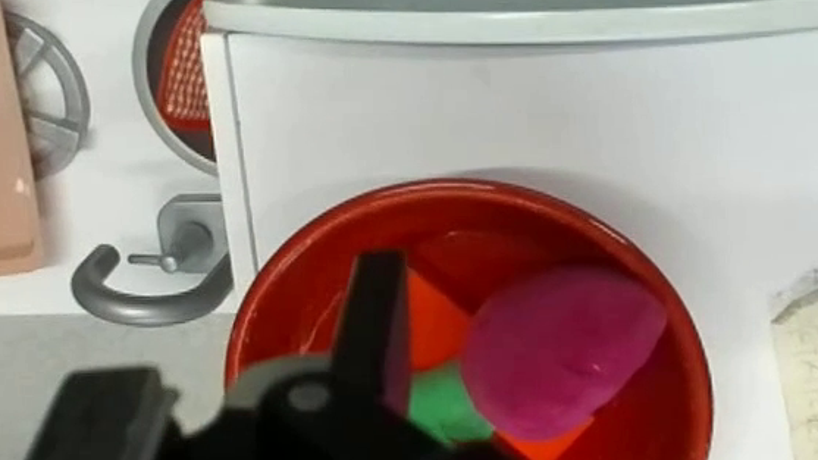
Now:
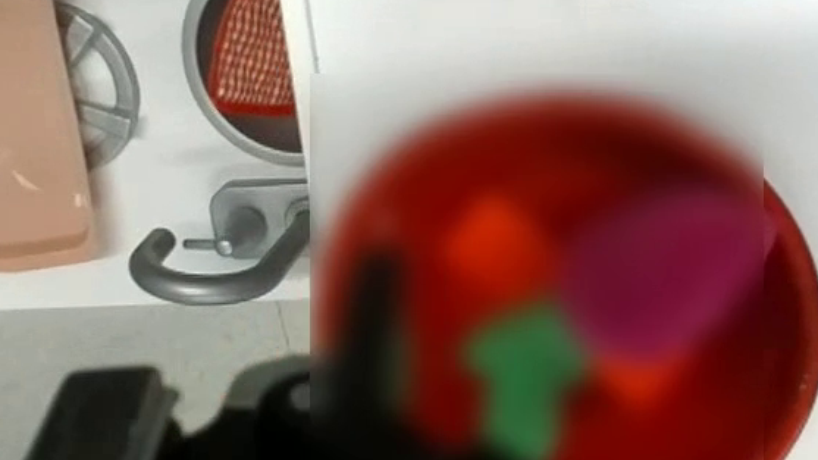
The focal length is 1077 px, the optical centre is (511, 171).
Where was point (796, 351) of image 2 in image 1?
[685, 428]
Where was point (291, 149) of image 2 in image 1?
hidden
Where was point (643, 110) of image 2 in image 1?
[544, 198]
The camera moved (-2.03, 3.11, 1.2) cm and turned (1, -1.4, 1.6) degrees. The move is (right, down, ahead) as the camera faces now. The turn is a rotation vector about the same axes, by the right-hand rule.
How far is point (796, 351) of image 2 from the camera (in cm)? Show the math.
Same point in image 1: (685, 428)
Lens distortion: small
With the camera's turn undone = (685, 428) rotated by (-1, 1.4, -1.6) degrees = (720, 444)
Disparity in y = 444 - 351 = 93 px
Pixels from centre = 444 - 171 = 273 px
Depth = (focal length * move down - pixels from centre * move ahead) / disparity = (1077 * 3.11 - 273 * 1.2) / 93 = (3349.47 - 327.6) / 93 = 3021.87 / 93 = 32.5 cm
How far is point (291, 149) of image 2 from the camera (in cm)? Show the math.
Same point in image 1: hidden, so can't triangulate
Depth ≈ 80.5 cm
